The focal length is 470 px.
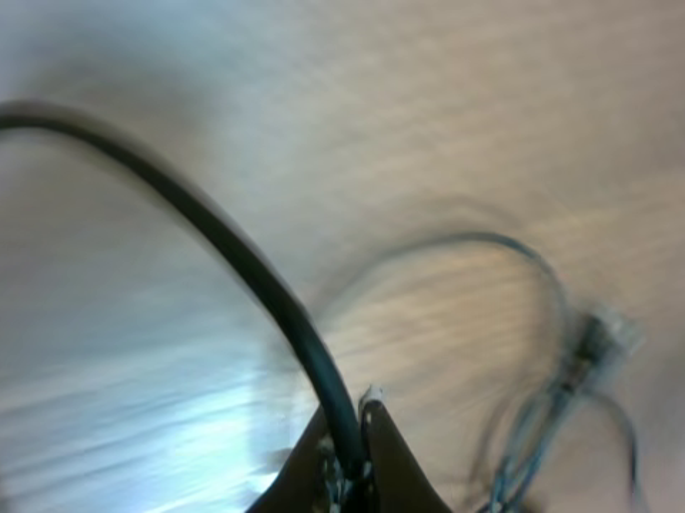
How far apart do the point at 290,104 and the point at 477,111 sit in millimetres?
78

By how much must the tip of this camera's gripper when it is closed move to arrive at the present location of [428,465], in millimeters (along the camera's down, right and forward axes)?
(72, 41, 138)

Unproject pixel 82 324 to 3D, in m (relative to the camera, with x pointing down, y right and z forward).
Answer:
(0.022, -0.084, 0.153)

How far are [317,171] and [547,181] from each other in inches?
4.42

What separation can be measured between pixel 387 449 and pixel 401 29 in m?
0.15

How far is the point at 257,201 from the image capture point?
163 mm

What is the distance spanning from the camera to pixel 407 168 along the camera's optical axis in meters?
0.18

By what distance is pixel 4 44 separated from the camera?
0.413 ft

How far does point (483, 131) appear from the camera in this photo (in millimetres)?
190

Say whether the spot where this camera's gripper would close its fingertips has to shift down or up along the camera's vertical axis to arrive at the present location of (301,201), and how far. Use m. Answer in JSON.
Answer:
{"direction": "up", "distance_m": 0.054}

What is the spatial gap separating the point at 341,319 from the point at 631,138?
171 millimetres

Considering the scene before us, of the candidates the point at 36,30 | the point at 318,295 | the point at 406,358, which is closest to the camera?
the point at 36,30

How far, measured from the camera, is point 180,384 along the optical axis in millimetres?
171

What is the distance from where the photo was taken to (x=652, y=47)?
8.39 inches

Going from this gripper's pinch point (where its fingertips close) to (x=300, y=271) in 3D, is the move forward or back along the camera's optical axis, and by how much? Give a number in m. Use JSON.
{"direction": "forward", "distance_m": 0.082}

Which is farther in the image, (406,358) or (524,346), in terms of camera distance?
(524,346)

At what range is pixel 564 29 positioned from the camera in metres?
0.19

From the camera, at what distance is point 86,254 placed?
0.484ft

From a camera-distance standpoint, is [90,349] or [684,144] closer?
[90,349]

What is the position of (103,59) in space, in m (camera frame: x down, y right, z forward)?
(-0.057, -0.069, 0.135)

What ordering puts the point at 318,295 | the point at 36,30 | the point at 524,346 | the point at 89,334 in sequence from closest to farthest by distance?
the point at 36,30 → the point at 89,334 → the point at 318,295 → the point at 524,346

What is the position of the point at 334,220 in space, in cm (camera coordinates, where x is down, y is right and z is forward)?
(-1.4, -0.3, 17.6)

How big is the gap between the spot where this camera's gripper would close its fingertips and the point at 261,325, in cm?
8.9

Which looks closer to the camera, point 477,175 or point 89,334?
point 89,334

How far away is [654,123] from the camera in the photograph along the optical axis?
0.746 feet
